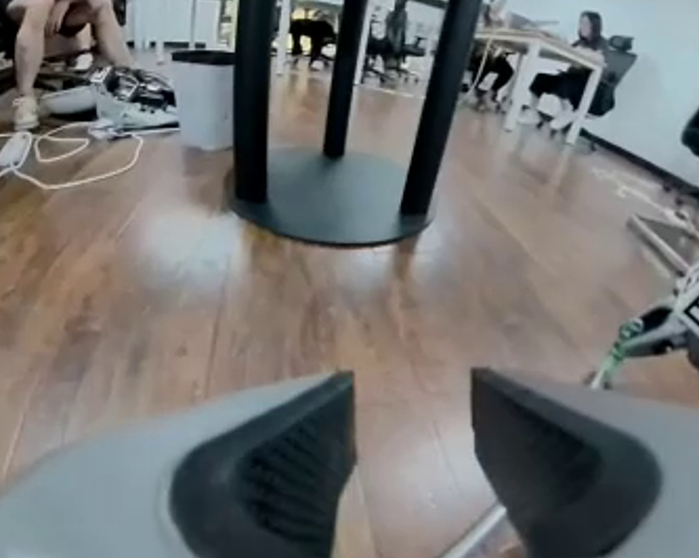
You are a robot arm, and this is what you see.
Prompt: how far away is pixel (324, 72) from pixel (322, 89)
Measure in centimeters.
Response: Straight line: 102.7 centimeters.

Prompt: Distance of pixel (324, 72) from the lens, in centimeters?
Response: Its depth is about 274.6 centimeters.

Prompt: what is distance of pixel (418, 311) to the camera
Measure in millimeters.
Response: It's about 509 millimeters away.

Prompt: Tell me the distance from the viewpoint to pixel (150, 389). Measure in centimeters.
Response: 35.8 centimeters from the camera.

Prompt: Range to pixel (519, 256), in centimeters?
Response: 66.0 centimeters, roughly.

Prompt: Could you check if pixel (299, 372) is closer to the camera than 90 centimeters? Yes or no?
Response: yes

